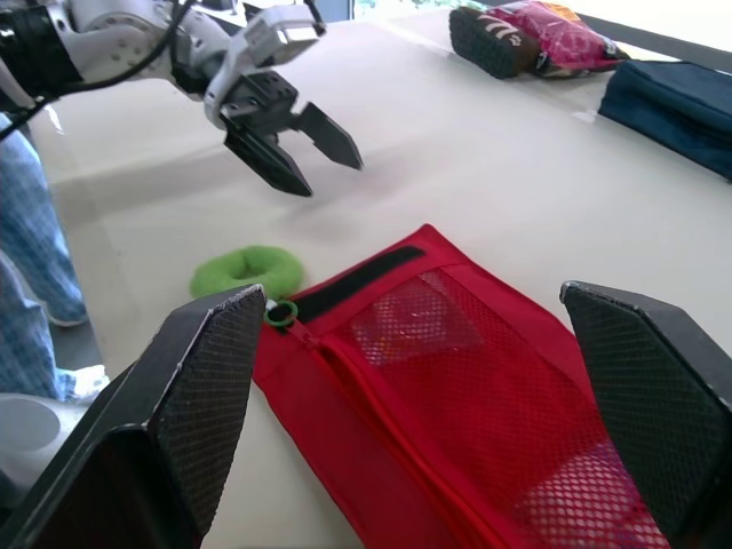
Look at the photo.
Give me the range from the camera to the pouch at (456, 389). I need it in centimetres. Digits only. 24.9
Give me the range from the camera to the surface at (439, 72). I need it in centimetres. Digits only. 62.8
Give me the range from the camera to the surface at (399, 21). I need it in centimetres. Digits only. 80.3
